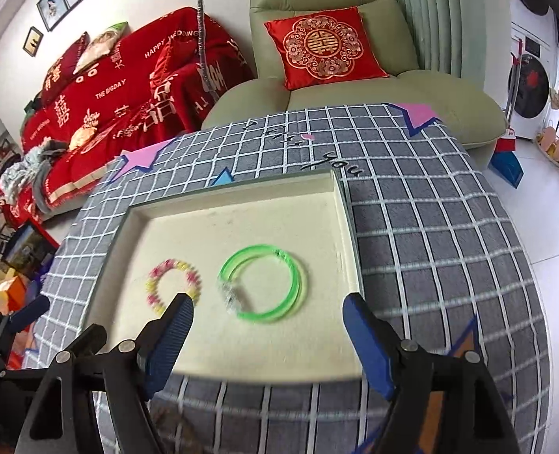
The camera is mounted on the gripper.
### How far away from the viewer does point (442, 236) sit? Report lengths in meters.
Somewhere near 0.22 meters.

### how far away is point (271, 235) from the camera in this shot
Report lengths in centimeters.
I'd say 26 centimeters.

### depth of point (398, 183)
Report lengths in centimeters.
The depth is 28 centimeters.

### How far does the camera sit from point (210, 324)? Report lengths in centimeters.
It's roughly 21 centimeters from the lens.

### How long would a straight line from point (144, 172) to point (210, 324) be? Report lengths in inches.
Estimated: 14 inches.

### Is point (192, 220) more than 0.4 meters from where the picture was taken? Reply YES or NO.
NO

